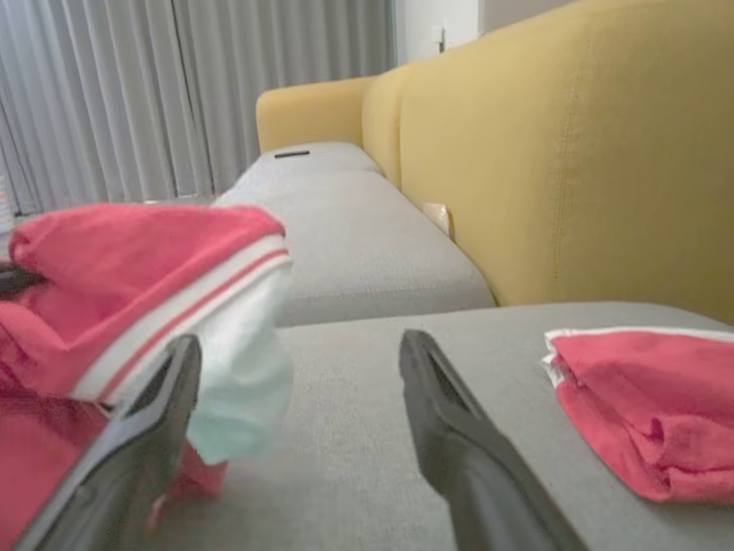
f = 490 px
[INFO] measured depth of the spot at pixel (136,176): 3771 mm
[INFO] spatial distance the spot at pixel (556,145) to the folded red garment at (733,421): 421 mm
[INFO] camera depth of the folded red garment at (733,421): 273 mm
